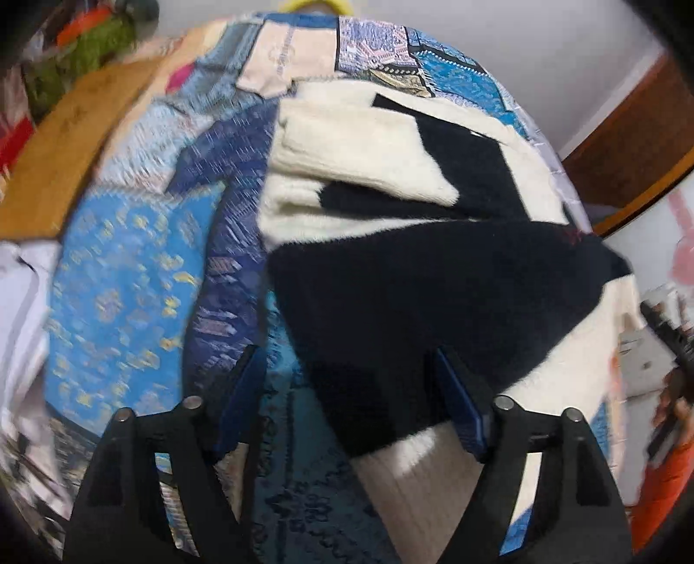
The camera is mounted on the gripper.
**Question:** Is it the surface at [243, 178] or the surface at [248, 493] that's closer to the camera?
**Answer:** The surface at [248, 493] is nearer the lens.

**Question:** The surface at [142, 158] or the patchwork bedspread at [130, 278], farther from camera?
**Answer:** The surface at [142, 158] is deeper.

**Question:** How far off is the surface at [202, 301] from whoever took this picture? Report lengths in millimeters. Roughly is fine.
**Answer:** Somewhere near 140 millimetres.

